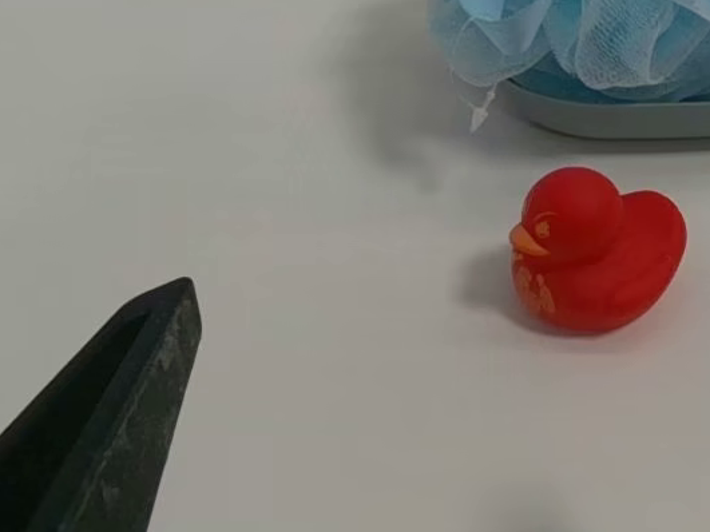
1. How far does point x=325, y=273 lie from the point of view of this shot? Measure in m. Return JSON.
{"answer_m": 0.270}
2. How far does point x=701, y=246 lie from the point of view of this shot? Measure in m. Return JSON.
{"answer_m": 0.258}
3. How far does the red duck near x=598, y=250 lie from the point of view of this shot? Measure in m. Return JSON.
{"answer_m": 0.228}
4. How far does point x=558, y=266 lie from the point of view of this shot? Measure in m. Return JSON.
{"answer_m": 0.231}
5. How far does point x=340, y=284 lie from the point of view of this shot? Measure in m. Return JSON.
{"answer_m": 0.265}
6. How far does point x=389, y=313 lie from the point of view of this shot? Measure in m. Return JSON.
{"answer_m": 0.253}
